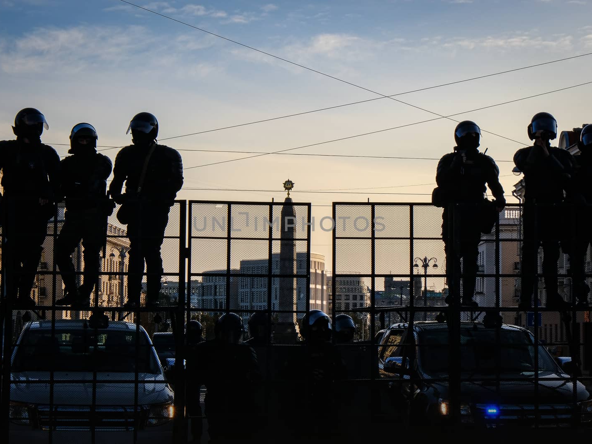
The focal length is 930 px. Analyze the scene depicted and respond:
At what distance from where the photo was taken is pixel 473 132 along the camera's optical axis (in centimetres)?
1134

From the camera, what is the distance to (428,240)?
10779mm

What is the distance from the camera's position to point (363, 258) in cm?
1053

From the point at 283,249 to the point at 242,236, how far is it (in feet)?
1.69

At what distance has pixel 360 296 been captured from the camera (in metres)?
10.9

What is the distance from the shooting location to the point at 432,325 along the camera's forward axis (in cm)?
1103

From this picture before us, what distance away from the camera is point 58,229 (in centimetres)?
1034

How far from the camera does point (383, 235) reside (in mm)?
10619

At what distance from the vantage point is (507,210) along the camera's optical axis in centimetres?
1119

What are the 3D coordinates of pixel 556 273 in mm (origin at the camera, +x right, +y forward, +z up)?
(3055, 10910, -605)

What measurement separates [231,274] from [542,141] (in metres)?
4.15

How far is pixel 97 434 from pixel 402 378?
3.50 m

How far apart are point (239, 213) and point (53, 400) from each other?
2.83m

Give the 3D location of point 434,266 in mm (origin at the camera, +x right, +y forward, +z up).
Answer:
(1608, 10780, -517)

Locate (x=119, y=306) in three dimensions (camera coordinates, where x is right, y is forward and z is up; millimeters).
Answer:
(-1949, 10210, -931)

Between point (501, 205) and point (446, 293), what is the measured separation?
119 centimetres

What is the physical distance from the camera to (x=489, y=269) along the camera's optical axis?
11373 mm

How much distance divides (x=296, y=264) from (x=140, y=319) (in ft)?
6.06
